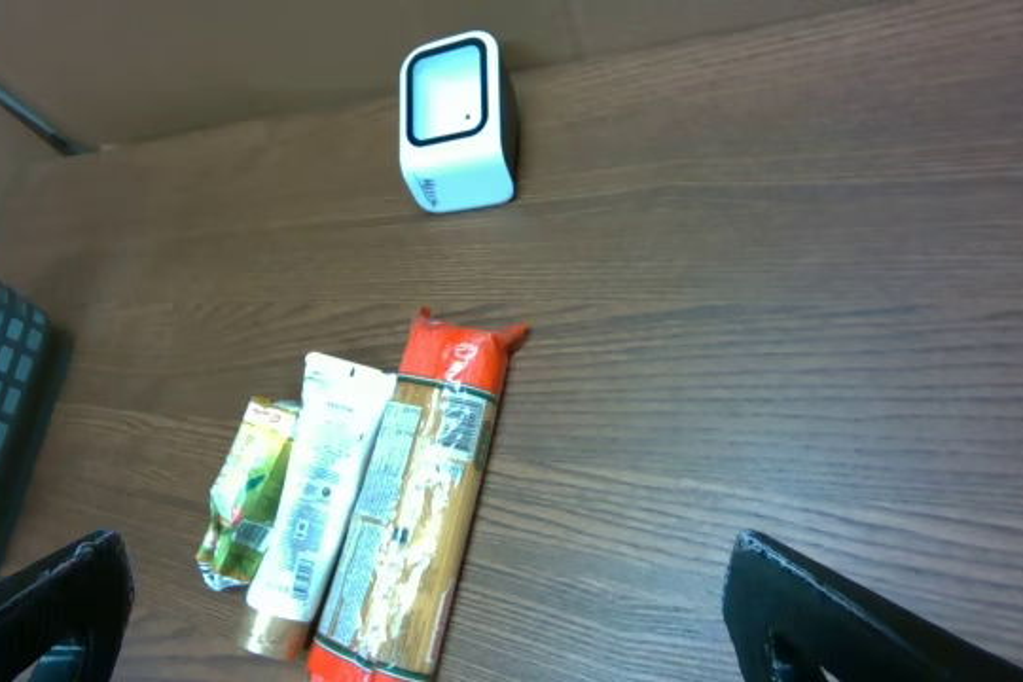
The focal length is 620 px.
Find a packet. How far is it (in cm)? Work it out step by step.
Location: (247, 489)
Edges: (223, 587), (267, 401)
Apparent span = √((267 − 223)² + (587 − 401)²) = 191 px
Physical span ≈ 13.8 cm
Distance = focal length × physical span ÷ apparent span = 620 × 13.8 ÷ 191 = 44.8 cm
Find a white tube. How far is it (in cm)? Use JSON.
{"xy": [347, 389], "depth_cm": 46.7}
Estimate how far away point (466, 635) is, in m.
0.385
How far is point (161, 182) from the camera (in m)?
0.781
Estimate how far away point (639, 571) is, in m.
0.360
